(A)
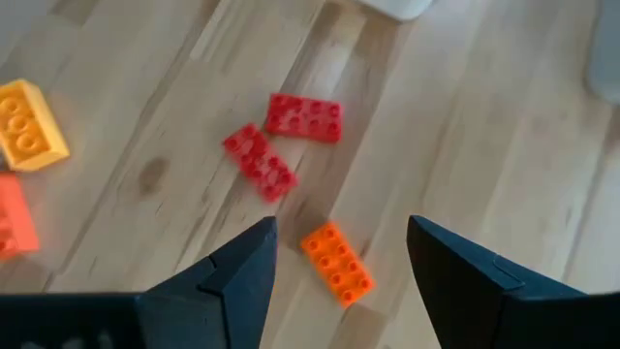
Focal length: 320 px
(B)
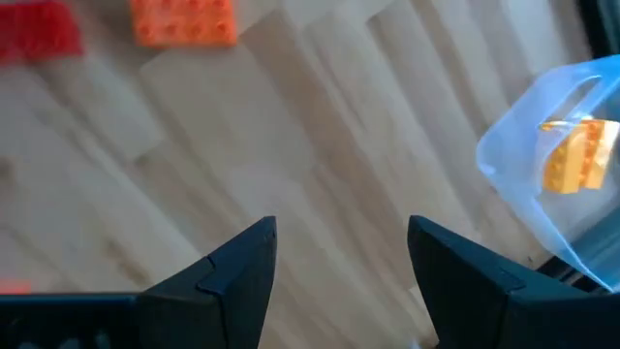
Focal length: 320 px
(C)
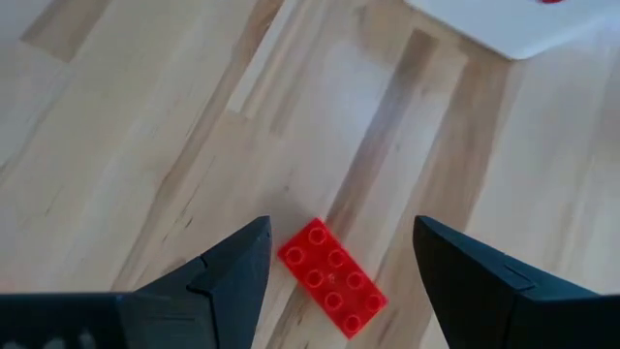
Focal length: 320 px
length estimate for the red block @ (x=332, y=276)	0.06 m
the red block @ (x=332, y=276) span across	0.03 m
